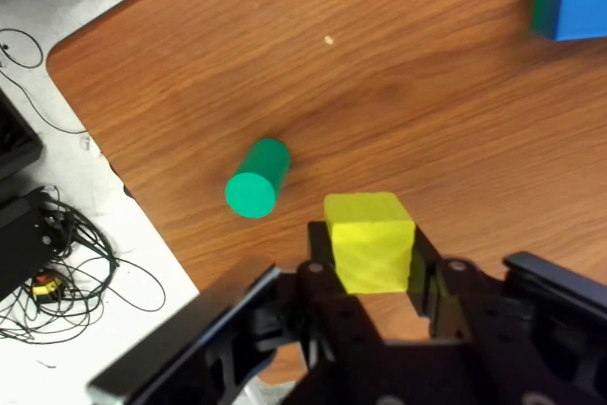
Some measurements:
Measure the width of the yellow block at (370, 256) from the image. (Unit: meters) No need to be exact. That'd be about 0.03 meters.
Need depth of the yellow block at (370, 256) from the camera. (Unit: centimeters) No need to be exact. About 15 centimeters.
